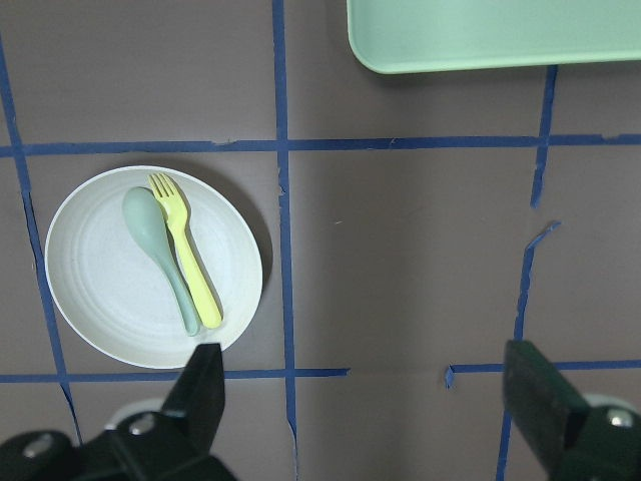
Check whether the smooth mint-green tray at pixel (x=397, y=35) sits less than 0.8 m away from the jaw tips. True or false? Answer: True.
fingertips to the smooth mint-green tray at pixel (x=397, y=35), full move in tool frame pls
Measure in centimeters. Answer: Go 4.0 cm to the right, 15.8 cm up and 27.9 cm forward.
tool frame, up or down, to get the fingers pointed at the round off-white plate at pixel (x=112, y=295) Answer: To aim directly at the round off-white plate at pixel (x=112, y=295), the end effector must shift, in its own frame, down.
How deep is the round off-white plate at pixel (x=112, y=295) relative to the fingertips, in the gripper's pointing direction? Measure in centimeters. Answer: 28.3 cm from the fingertips.
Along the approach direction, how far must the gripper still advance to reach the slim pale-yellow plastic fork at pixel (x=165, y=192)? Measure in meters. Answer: 0.272 m or so.
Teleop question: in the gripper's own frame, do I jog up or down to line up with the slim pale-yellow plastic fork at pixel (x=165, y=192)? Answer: Move the gripper up.
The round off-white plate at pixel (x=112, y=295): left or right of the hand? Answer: Left, as far as I can tell.
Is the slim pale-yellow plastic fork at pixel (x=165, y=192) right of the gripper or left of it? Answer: Left, that's it.
